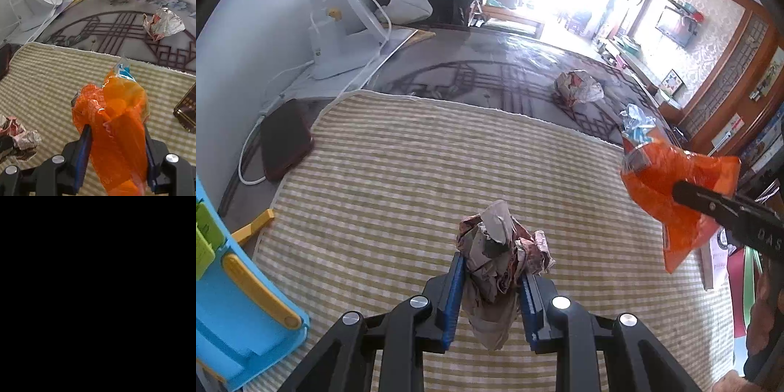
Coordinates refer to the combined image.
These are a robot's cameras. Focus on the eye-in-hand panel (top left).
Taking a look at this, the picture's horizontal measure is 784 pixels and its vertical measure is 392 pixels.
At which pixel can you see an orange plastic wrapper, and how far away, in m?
[116,122], 0.098 m

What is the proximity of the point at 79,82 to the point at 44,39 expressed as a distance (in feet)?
0.740

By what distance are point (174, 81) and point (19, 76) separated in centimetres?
34.9

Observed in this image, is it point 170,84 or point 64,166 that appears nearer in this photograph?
point 64,166

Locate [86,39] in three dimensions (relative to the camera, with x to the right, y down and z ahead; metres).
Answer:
(-0.031, -0.140, 0.368)

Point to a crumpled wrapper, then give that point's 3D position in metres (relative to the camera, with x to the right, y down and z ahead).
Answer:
(162, 23), at (0.121, -0.142, 0.266)

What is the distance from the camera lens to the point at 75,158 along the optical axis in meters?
0.087

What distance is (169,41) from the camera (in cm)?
29.5

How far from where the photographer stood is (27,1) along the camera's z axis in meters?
0.444

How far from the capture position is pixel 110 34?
0.354 meters

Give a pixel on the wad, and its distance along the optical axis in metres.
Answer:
[17, 133], 0.196 metres

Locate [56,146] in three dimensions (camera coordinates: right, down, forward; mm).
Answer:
(-68, 79, 248)

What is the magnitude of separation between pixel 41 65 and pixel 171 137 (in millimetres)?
315

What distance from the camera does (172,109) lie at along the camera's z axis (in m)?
0.225

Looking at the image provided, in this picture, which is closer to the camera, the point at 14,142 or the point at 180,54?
the point at 14,142

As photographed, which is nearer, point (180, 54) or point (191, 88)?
point (191, 88)

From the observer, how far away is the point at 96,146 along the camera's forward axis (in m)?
0.110

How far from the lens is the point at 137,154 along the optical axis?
0.096 m

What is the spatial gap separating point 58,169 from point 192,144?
189mm

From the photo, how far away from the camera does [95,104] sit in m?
0.117
